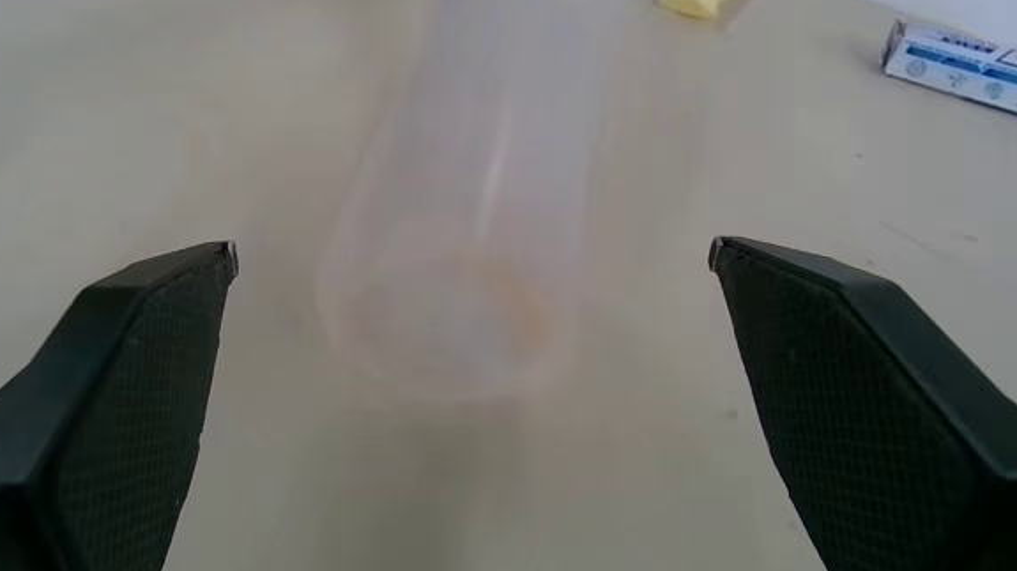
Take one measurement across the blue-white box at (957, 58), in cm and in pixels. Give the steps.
True span ~ 4.4 cm
Edge pixels: (949, 92), (963, 35)
Span in the image = sqrt((963 - 949)**2 + (92 - 35)**2) = 59 px
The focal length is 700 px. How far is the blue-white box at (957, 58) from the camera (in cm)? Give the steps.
Depth = focal length * true span / span in the image = 700 * 4.4 / 59 = 52.2 cm
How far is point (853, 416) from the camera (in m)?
0.069
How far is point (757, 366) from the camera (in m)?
0.089
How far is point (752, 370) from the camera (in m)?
0.092
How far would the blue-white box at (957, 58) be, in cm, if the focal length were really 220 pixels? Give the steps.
Depth = focal length * true span / span in the image = 220 * 4.4 / 59 = 16.4 cm
